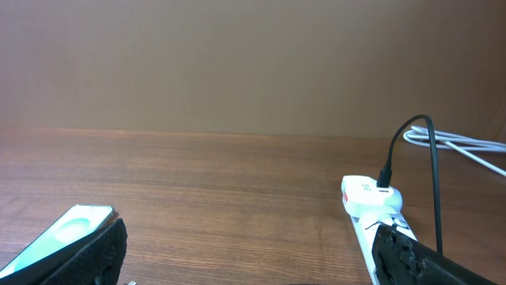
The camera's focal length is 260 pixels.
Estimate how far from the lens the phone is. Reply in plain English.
Looks like 36.0 cm.
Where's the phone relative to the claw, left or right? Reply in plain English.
Left, I think.
